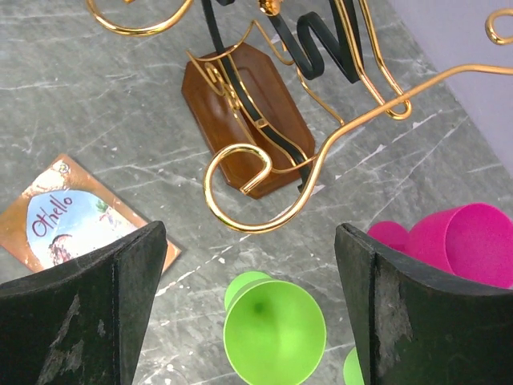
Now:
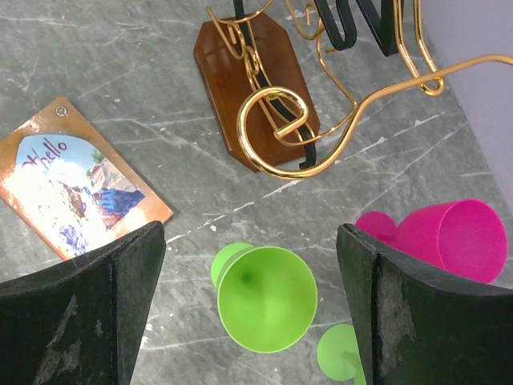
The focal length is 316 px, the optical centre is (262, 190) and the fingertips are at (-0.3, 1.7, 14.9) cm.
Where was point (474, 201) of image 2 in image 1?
[479, 205]
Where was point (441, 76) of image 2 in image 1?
[407, 99]
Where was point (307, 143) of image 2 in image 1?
[300, 167]
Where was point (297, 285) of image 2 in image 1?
[306, 314]
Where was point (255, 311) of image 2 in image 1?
[269, 342]
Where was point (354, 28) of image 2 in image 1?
[320, 57]
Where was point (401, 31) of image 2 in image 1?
[360, 62]
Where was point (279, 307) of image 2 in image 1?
[293, 336]
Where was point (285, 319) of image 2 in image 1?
[299, 350]
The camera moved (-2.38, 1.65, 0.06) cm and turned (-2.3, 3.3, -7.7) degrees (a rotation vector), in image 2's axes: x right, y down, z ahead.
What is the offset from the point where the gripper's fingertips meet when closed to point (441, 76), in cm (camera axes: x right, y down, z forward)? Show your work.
Same point in image 1: (407, 99)
Lens distortion: small
With the camera's turn undone = (407, 99) rotated by (2.3, -3.3, 7.7) degrees = (398, 107)
Disparity in x = 398 - 441 = -43 px
Pixels from centre = 398 - 262 = 136 px
Depth = (focal length * move right - pixels from centre * move ahead) / disparity = (316 * (-2.38) - 136 * 0.06) / (-43) = (-752.08 - 8.16) / (-43) = -760.24 / (-43) = 17.7 cm
Right of the camera = (x - centre x) * depth / focal length = (441 - 262) * 17.7 / 316 = 10.0 cm
Down from the camera = (y - centre y) * depth / focal length = (76 - 190) * 17.7 / 316 = -6.4 cm
Offset = (right, down, depth) - fingertips = (10.0, -6.4, 17.7) - (-0.3, 1.7, 14.9) = (10.3, -8.1, 2.8) cm
If I closed now, would that point be between the fingertips? no
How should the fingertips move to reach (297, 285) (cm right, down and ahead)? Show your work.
Same point in image 1: (306, 314)
Lens distortion: small
With the camera's turn undone = (306, 314) rotated by (2.3, -3.3, 7.7) degrees = (271, 303)
Disparity in x = 271 - 297 = -26 px
Pixels from centre = 271 - 262 = 9 px
Depth = (focal length * move right - pixels from centre * move ahead) / disparity = (316 * (-2.38) - 9 * 0.06) / (-26) = (-752.08 - 0.54) / (-26) = -752.62 / (-26) = 28.9 cm
Right of the camera = (x - centre x) * depth / focal length = (297 - 262) * 28.9 / 316 = 3.2 cm
Down from the camera = (y - centre y) * depth / focal length = (285 - 190) * 28.9 / 316 = 8.7 cm
Offset = (right, down, depth) - fingertips = (3.2, 8.7, 28.9) - (-0.3, 1.7, 14.9) = (3.5, 7.0, 14.0) cm
If I closed now, would that point be between the fingertips? no
